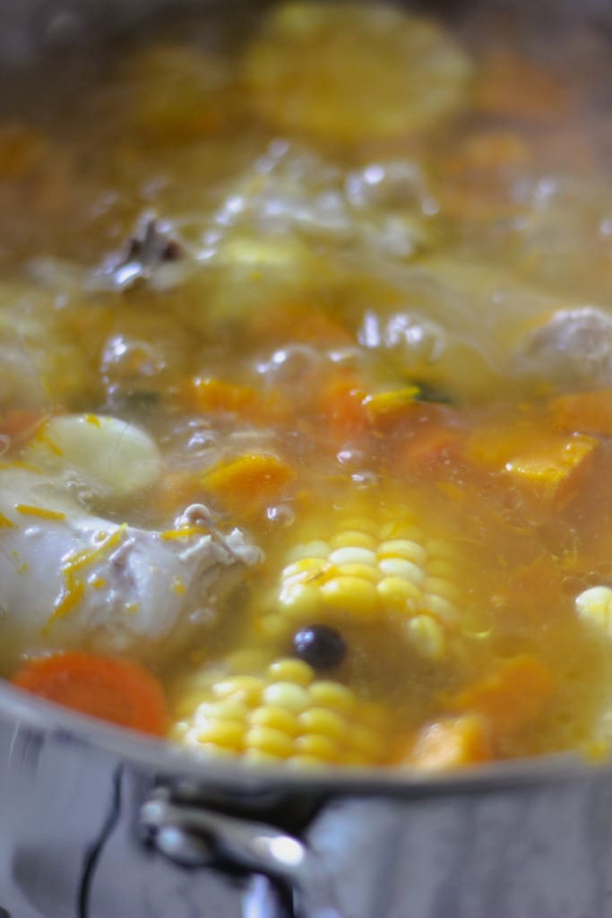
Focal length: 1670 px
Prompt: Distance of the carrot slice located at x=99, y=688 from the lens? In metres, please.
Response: Somewhere near 0.323 metres.

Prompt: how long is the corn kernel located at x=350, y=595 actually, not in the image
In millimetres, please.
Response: 11 millimetres.

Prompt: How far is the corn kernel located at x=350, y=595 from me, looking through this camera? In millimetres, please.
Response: Approximately 338 millimetres.

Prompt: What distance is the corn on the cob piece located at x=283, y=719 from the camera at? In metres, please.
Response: Roughly 0.315 metres.

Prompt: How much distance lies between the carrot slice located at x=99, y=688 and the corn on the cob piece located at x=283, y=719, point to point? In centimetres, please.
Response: Estimated: 3.7 centimetres.

